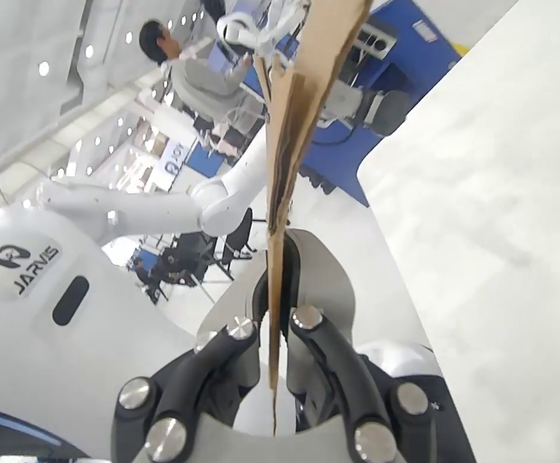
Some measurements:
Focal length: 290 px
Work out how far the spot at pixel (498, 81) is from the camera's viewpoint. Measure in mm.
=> 520
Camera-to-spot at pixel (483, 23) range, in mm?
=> 1774
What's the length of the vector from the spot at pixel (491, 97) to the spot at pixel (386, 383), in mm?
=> 631
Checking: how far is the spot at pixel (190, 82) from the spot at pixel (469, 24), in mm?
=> 1846
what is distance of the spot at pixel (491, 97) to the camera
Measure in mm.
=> 514
